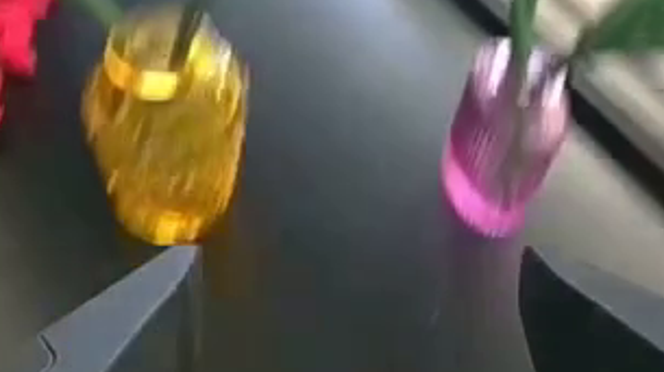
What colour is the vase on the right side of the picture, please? The vase on the right is pink.
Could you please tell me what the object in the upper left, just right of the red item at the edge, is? A yellow glass vase
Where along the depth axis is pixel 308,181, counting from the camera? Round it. ~0.39 meters.
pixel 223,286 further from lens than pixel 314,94 No.
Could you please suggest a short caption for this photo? Two colourful vases before a gripper
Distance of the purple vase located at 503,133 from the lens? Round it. ~0.34 meters.
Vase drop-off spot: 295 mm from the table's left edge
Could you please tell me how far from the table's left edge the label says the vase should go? The label says the vase should go 295 mm from the table's left edge.
